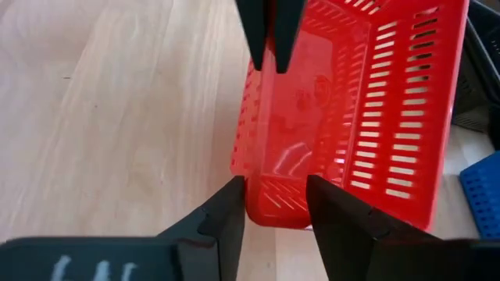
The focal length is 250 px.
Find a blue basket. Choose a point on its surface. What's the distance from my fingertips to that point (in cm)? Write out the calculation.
Where the fingertips would meet: at (276, 186), depth ≈ 10.9 cm
Blue basket: at (480, 176), depth ≈ 23.5 cm
Forward = object depth - fingertip depth = 23.5 - 10.9 = 12.6 cm
Right of the fingertips ≈ 20.3 cm
Down from the fingertips ≈ 1.3 cm
Straight-line distance = √(forward² + right² + down²) = √(12.6² + 20.3² + 1.3²) = 23.9 cm
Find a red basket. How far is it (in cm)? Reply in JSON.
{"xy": [344, 121], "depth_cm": 17.3}
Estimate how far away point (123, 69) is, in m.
0.169
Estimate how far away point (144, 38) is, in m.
0.186
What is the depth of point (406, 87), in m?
0.149
